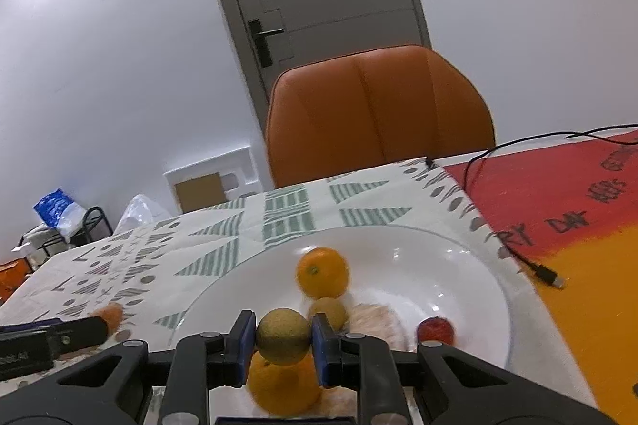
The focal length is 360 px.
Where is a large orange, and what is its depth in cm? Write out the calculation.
Position in the image: (322, 269)
Opposite edges: (295, 273), (348, 273)
Size in pixels = 348 - 295 = 53 px
True size ≈ 3.7 cm
Distance = focal length × true size / size in pixels = 360 × 3.7 / 53 = 25.1 cm
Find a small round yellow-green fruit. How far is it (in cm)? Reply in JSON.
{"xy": [282, 337], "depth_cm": 11.9}
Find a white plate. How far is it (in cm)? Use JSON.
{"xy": [414, 271], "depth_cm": 23.1}
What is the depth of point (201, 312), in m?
0.240
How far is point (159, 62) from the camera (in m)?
1.459
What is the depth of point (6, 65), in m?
1.392
